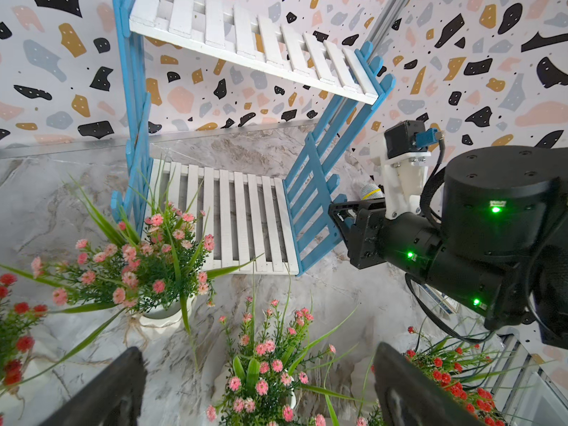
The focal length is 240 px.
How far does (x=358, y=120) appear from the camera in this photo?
1.089ft

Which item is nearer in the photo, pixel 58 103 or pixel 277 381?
pixel 277 381

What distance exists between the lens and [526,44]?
19.76 inches

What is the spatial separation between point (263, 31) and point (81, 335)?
15.97 inches

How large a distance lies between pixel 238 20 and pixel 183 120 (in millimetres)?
332

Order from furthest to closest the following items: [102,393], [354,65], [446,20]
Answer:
[446,20] > [354,65] > [102,393]

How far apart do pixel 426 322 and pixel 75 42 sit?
77.8cm

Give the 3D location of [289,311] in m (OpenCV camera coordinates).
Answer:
(0.007, 0.158, 0.407)

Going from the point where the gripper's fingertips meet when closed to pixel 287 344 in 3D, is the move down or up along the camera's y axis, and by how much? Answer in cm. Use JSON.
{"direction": "down", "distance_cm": 7.4}

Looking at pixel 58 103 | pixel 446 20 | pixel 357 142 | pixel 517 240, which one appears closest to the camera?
pixel 517 240

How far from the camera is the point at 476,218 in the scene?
0.170 m

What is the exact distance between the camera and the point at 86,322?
28.2cm

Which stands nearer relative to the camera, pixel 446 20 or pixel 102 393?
pixel 102 393

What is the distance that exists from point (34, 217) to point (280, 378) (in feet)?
1.322

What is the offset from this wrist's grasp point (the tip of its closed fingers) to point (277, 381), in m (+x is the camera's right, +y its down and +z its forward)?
(0.003, 0.096, 0.130)

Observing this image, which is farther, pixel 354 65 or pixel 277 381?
pixel 354 65

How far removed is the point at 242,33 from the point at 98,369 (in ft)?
1.295

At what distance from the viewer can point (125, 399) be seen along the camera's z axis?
0.234 ft

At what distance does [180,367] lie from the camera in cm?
30.0

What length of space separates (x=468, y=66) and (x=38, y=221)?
847mm

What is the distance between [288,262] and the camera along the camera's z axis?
1.437 ft

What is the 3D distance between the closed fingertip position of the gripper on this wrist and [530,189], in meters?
0.176

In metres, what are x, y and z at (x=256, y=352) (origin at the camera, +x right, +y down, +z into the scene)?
(-0.026, 0.123, 0.220)

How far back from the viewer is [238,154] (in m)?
0.560

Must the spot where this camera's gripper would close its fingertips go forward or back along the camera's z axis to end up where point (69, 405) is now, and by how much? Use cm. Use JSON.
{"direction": "back", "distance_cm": 3.7}

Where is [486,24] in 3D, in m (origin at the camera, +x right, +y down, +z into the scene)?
(0.396, -0.349, 0.531)

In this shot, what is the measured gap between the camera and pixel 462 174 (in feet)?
0.583
